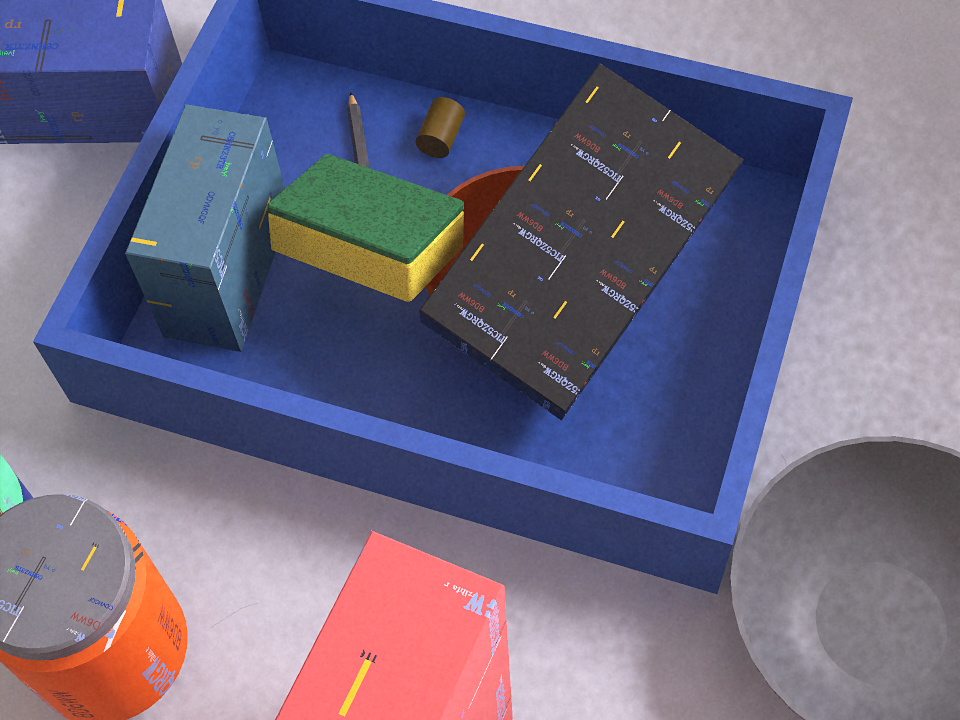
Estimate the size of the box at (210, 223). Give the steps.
True size: about 14.4 cm
Edges: (170, 338), (248, 115)
Size in the image = sqrt((248 - 170)^2 + (338 - 115)^2) = 236 px
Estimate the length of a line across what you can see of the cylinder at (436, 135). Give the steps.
True size: about 3.9 cm
Edges: (428, 155), (452, 100)
Size in the image = sqrt((452 - 428)^2 + (155 - 100)^2) = 60 px
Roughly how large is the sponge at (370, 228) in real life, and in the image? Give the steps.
True size: about 10.8 cm
Edges: (276, 196), (452, 257)
Size in the image = sqrt((452 - 276)^2 + (257 - 196)^2) = 186 px
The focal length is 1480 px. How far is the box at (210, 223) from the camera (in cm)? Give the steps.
Distance = focal length * true size / size in the image = 1480 * 14.4 / 236 = 90.3 cm
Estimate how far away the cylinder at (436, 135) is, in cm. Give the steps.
Distance = focal length * true size / size in the image = 1480 * 3.9 / 60 = 96.2 cm
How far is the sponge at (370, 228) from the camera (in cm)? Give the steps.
Distance = focal length * true size / size in the image = 1480 * 10.8 / 186 = 85.9 cm
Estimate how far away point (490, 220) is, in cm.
82.9
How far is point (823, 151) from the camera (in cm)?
87.2
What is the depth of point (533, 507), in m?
0.802
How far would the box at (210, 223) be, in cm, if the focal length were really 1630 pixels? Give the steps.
Distance = focal length * true size / size in the image = 1630 * 14.4 / 236 = 99.5 cm
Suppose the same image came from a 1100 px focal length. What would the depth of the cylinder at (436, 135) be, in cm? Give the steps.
Distance = focal length * true size / size in the image = 1100 * 3.9 / 60 = 71.5 cm
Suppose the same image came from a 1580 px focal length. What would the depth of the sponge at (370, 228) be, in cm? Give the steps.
Distance = focal length * true size / size in the image = 1580 * 10.8 / 186 = 91.7 cm
